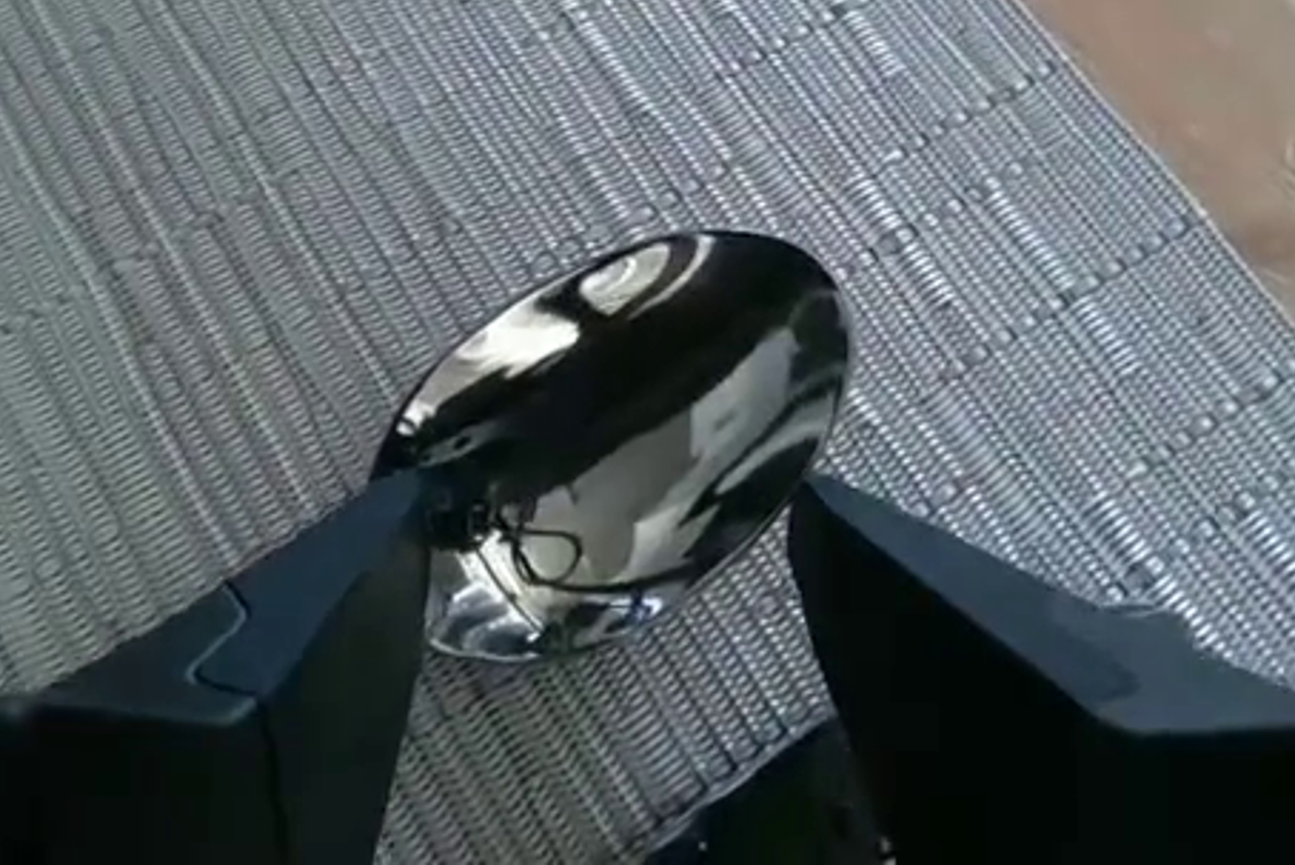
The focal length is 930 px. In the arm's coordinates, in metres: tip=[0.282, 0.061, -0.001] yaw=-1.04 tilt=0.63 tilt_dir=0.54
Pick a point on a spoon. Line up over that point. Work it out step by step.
Spoon: pixel (617, 441)
Spot straight below the gripper: (614, 514)
Offset right in the image ≈ 0.001 m
Offset up in the image ≈ 0.009 m
Image right, in the arm's axes = (cos(yaw), sin(yaw)) = (cos(-1.04), sin(-1.04)) = (0.506, -0.862)
Image up, in the arm's axes = (-sin(yaw), cos(yaw)) = (0.862, 0.506)
Move = offset right * image right + offset up * image up = 0.001 * (0.506, -0.862) + 0.009 * (0.862, 0.506) = (0.008, 0.004) m
Target = tip + move = (0.282, 0.061) + (0.008, 0.004) = (0.290, 0.065) m
Length of the move = sqrt(0.008^2 + 0.004^2) = 0.009 m
Lined up to begin with (within 0.02 m)? 0.009 < 0.02, so yes
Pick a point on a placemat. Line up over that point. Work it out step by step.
Placemat: pixel (49, 212)
Spot straight below the gripper: (614, 514)
Offset right in the image ≈ -0.080 m
Offset up in the image ≈ 0.045 m
Image right, in the arm's axes = (cos(yaw), sin(yaw)) = (cos(-1.04), sin(-1.04)) = (0.506, -0.862)
Image up, in the arm's axes = (-sin(yaw), cos(yaw)) = (0.862, 0.506)
Move = offset right * image right + offset up * image up = -0.080 * (0.506, -0.862) + 0.045 * (0.862, 0.506) = (-0.002, 0.092) m
Target = tip + move = (0.282, 0.061) + (-0.002, 0.092) = (0.280, 0.153) m
Length of the move = sqrt((-0.002)^2 + 0.092^2) = 0.092 m
Lined up to begin with (within 0.02 m)? 0.092 >= 0.02, so no
